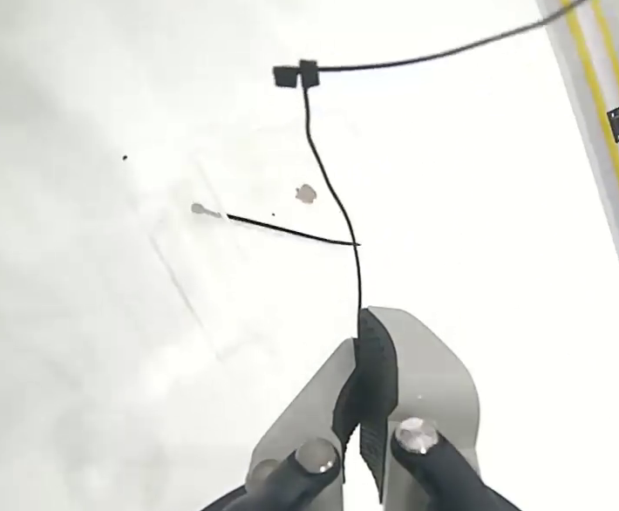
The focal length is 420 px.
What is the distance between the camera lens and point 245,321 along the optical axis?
246 mm

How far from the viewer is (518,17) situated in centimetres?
41.5

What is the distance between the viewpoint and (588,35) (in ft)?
4.46

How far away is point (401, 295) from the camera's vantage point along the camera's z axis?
0.30m

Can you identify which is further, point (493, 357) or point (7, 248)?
point (493, 357)

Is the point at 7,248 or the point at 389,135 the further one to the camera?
the point at 389,135

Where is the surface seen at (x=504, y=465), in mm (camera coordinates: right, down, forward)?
(160, 174, 316)

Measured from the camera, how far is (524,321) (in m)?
0.36

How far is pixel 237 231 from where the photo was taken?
254 millimetres

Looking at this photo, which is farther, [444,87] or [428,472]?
[444,87]

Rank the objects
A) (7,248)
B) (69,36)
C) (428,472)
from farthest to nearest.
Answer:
1. (69,36)
2. (7,248)
3. (428,472)

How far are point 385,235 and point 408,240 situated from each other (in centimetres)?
2.1

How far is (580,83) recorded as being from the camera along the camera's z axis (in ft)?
4.75

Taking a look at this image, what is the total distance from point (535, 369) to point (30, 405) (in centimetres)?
36.5

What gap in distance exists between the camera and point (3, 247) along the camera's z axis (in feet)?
0.67

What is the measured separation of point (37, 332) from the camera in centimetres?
20.3

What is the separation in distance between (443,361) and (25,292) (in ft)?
0.63

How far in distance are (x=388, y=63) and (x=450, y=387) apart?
0.984ft

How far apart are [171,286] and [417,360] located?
17.1 cm

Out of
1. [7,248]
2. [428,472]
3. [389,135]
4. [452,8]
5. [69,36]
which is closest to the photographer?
[428,472]

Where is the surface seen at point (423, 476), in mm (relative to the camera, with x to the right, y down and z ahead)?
(20, 40, 71)

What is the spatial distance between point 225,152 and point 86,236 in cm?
8.6

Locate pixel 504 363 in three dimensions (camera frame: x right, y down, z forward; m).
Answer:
(0.165, 0.091, 0.336)
